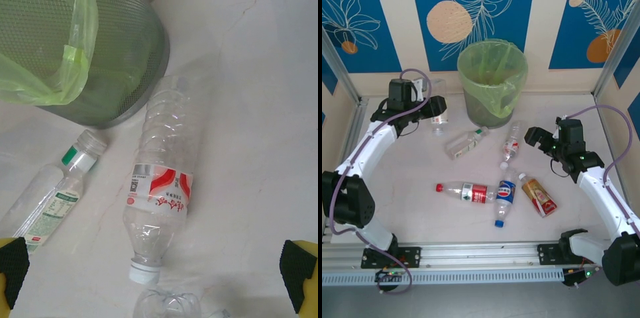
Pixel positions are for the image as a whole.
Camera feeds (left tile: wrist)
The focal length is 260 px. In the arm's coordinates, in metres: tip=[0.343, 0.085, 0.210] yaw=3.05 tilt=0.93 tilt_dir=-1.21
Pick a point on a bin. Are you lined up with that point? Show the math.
Bin: pixel (128, 69)
Spot straight below the gripper: (255, 251)
Offset right in the image ≈ -0.113 m
Offset up in the image ≈ 0.214 m
Image right, in the arm's axes = (cos(yaw), sin(yaw)) = (cos(3.05), sin(3.05)) = (-0.996, 0.091)
Image up, in the arm's axes = (-sin(yaw), cos(yaw)) = (-0.091, -0.996)
Move = offset right * image right + offset up * image up = -0.113 * (-0.996, 0.091) + 0.214 * (-0.091, -0.996) = (0.093, -0.223) m
Target = tip + move = (0.343, 0.085) + (0.093, -0.223) = (0.436, -0.138) m
Length of the move = sqrt(0.093^2 + (-0.223)^2) = 0.242 m
Lined up (within 0.02 m)? 0.242 >= 0.02, so no
